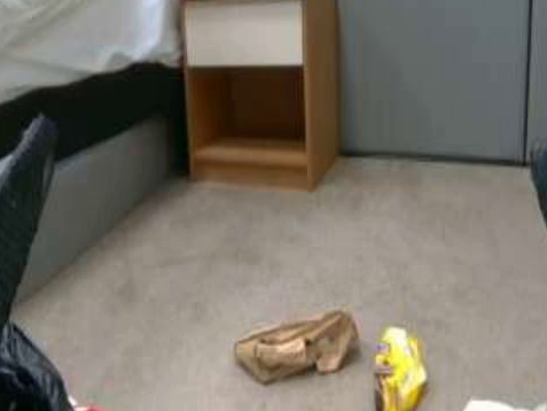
From the camera, how far is the point at <213, 9>? 153 cm
Quick one: depth of the point at <189, 57>? 160 cm
Tell me the distance from the viewpoint to the point at <408, 264>. 118 cm
If I'm looking through this camera, how far away is the point at <381, 72>? 174 cm
Who's closer to the camera, the point at <536, 5> or the point at <80, 272>? the point at <80, 272>
